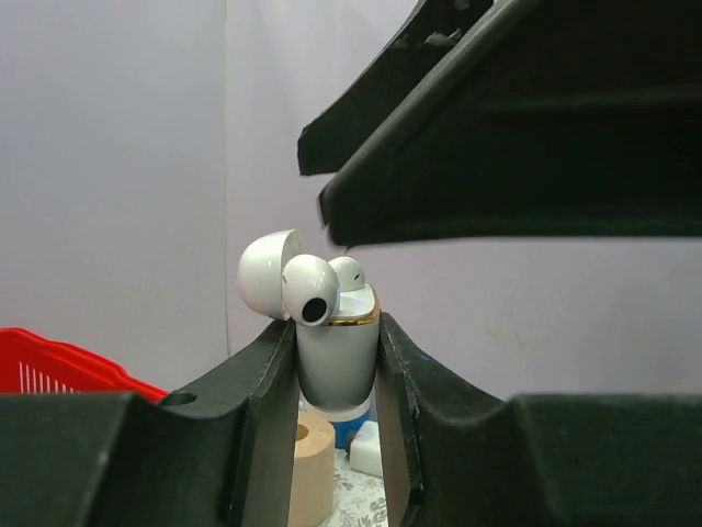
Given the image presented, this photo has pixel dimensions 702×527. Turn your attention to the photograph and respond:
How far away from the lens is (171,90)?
73.0 centimetres

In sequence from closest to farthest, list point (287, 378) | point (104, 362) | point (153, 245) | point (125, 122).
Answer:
point (287, 378) → point (104, 362) → point (125, 122) → point (153, 245)

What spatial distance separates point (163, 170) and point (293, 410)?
716 millimetres

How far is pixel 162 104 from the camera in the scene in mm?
718

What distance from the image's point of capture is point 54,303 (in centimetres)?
59.9

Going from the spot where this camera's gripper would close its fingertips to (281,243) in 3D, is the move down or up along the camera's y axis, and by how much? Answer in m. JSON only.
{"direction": "up", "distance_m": 0.024}

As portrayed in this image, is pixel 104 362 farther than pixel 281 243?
Yes

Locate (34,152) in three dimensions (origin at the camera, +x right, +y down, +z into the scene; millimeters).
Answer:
(-401, -150, 554)

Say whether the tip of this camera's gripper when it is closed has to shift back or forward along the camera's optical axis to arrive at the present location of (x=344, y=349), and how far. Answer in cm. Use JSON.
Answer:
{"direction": "back", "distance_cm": 4.1}

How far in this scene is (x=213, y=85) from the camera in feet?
2.67

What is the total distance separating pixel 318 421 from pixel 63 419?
586 millimetres

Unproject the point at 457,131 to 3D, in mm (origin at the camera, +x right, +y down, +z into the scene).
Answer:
(21, -25, 78)

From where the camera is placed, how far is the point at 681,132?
0.08m

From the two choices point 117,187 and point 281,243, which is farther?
point 117,187

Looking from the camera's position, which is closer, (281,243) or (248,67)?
(281,243)

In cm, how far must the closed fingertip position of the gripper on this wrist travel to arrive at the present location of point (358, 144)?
6.8

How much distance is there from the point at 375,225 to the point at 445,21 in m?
0.11

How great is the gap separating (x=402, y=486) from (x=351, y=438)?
0.65 m

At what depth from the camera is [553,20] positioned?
0.07 meters

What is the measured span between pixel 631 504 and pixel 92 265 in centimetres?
73.3

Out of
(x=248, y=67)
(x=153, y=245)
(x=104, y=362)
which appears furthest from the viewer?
(x=248, y=67)

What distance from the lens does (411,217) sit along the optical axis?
0.08 m

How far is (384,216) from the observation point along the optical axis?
0.08 metres

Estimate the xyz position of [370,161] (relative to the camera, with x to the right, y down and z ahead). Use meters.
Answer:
(0.005, -0.019, 0.078)

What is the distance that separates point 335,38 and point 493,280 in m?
0.49

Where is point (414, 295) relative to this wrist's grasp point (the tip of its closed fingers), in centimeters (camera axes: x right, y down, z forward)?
(12.7, 3.2, 60.5)

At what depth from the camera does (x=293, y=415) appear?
0.403 feet
